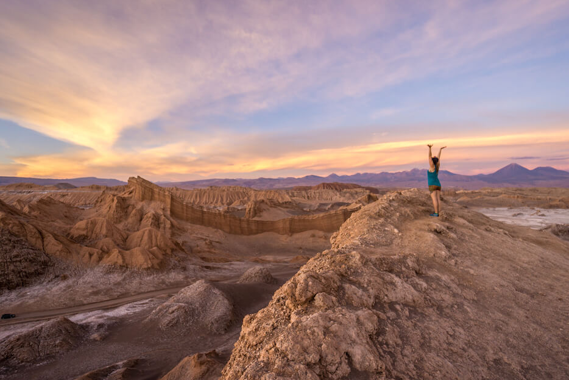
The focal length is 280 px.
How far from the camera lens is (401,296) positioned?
324cm

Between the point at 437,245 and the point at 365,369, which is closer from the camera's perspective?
the point at 365,369

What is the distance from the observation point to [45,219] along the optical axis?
18098 millimetres

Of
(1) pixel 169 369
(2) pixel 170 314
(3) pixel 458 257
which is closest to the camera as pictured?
(3) pixel 458 257

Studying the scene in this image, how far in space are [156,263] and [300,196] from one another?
62.1 meters

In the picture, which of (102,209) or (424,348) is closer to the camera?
(424,348)

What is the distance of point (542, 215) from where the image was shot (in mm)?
26995

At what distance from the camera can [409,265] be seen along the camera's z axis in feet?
12.8

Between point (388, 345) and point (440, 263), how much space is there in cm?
244

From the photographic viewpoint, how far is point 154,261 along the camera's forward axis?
15.5 m

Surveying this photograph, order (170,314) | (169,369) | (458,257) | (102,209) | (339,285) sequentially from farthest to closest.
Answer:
(102,209) > (170,314) > (169,369) > (458,257) > (339,285)

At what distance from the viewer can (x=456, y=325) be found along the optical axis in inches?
121

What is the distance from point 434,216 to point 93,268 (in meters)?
15.6

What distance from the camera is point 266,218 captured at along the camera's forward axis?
35.1m

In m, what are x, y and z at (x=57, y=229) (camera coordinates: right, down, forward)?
(-13.25, 2.30, 16.36)

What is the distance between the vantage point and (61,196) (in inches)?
1779

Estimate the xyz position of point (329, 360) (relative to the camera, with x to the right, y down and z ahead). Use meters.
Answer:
(0.37, 1.41, 2.32)

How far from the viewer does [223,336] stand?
8.70 m

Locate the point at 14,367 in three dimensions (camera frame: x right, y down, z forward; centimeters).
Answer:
(-668, 439, 695)

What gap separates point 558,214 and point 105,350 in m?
38.2

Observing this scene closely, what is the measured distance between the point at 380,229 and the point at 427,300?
2.46 meters

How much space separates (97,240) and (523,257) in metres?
19.5

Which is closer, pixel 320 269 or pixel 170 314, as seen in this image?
pixel 320 269
